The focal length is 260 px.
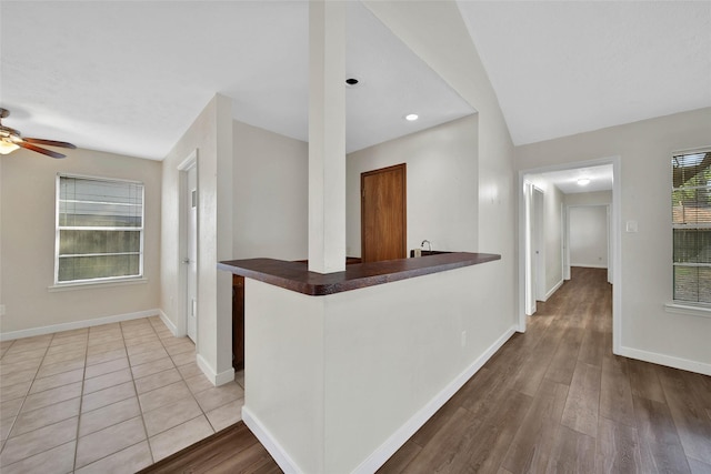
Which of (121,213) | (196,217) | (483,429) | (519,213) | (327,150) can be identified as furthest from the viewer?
(121,213)

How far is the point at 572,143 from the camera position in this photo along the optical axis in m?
3.03

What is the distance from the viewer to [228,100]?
232cm

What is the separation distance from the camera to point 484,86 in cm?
267

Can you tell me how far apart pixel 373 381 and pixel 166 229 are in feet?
12.7

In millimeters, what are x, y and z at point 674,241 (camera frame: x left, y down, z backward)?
(-3043, 42, -2506)

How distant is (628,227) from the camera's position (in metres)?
2.72

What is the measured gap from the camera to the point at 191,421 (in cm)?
180

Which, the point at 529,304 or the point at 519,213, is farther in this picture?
the point at 529,304

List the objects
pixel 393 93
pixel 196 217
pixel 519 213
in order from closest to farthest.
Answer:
pixel 393 93
pixel 196 217
pixel 519 213

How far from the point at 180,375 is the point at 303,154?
108 inches

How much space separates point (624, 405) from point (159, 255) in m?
5.75

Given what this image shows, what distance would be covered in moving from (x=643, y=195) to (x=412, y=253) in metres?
2.36

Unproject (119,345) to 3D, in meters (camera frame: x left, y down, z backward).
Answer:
(2.76, 1.27, -3.07)

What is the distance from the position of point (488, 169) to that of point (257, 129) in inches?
102

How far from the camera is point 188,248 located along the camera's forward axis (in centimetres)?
318

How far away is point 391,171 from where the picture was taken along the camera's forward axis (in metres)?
3.40

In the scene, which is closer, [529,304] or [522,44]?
[522,44]

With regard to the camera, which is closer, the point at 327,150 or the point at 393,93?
the point at 327,150

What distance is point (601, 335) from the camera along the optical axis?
327cm

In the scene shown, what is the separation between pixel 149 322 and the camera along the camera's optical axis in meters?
3.91

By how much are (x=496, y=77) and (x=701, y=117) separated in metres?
1.82

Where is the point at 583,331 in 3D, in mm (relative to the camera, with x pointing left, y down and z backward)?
(-2975, 1231, -3428)
